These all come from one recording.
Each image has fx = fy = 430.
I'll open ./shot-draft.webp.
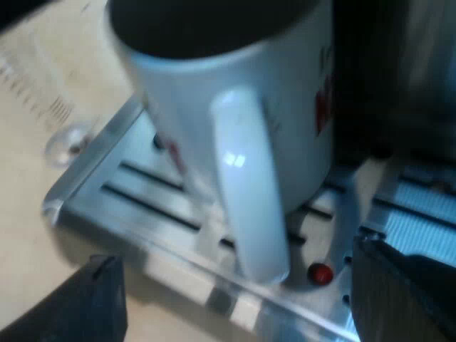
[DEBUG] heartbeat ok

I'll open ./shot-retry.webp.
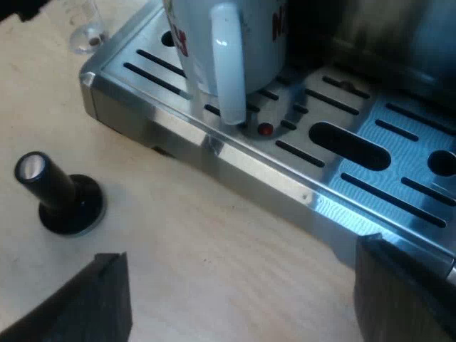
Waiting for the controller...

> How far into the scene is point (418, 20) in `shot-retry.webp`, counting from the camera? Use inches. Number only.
10.8
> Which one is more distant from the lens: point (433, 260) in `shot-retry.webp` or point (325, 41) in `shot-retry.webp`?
point (325, 41) in `shot-retry.webp`
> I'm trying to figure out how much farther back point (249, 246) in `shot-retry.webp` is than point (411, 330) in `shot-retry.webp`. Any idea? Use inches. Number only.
9.2
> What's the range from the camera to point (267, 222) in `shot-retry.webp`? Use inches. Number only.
12.8
